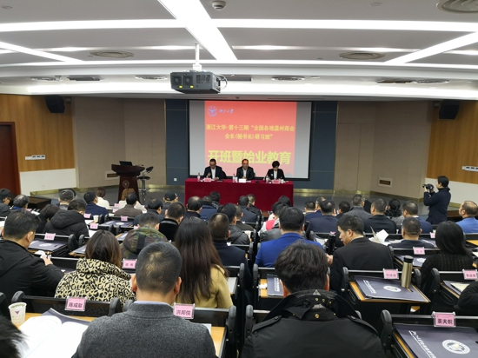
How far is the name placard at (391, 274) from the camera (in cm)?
251.0
